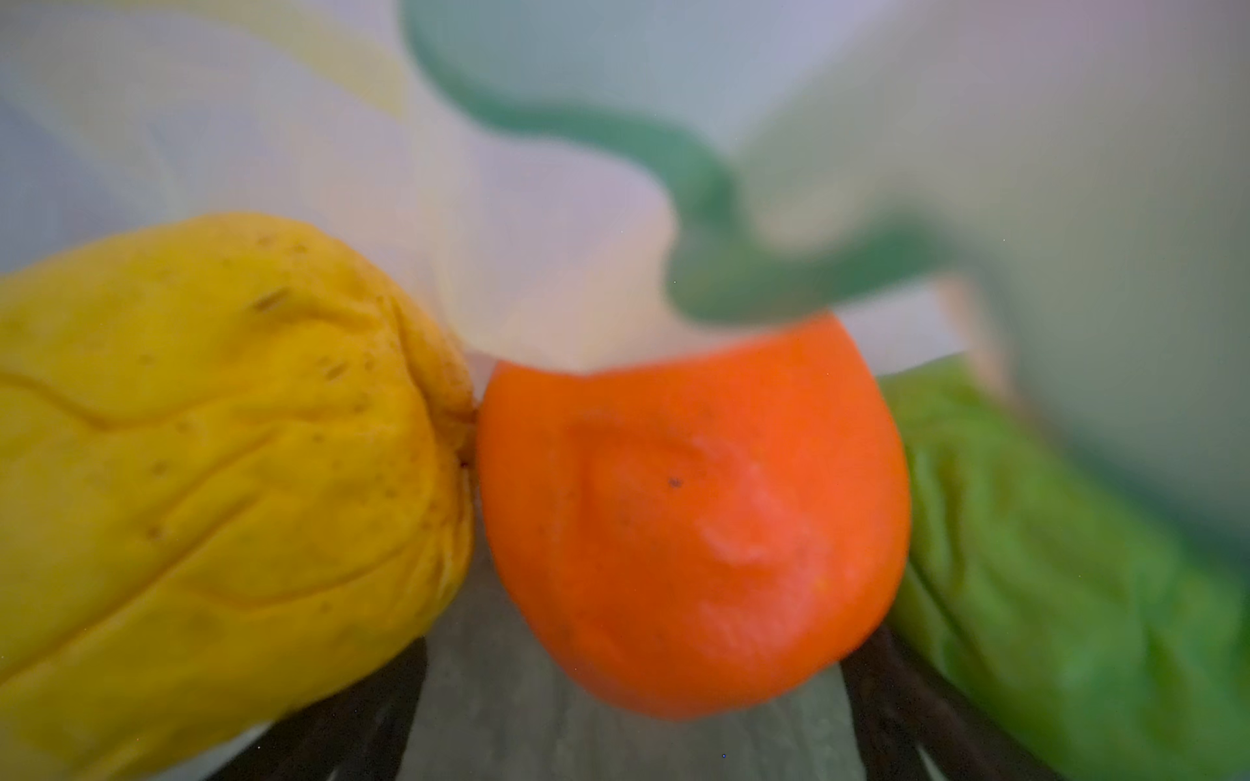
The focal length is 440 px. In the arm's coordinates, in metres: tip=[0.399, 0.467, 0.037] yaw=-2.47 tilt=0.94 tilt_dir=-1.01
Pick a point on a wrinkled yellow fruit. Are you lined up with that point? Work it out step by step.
Wrinkled yellow fruit: pixel (223, 474)
Where the gripper would land if it went straight down: (622, 630)
Error right in the image ~ -0.058 m
Error up in the image ~ 0.018 m
Image right, in the arm's axes = (cos(yaw), sin(yaw)) = (cos(-2.47), sin(-2.47)) = (-0.783, -0.622)
Image up, in the arm's axes = (-sin(yaw), cos(yaw)) = (0.622, -0.783)
Move = error right * image right + error up * image up = -0.058 * (-0.783, -0.622) + 0.018 * (0.622, -0.783) = (0.057, 0.022) m
Goal = tip + move = (0.399, 0.467) + (0.057, 0.022) = (0.456, 0.489) m
Length of the move = sqrt(0.057**2 + 0.022**2) = 0.061 m
Lined up (within 0.02 m)? 0.061 >= 0.02, so no
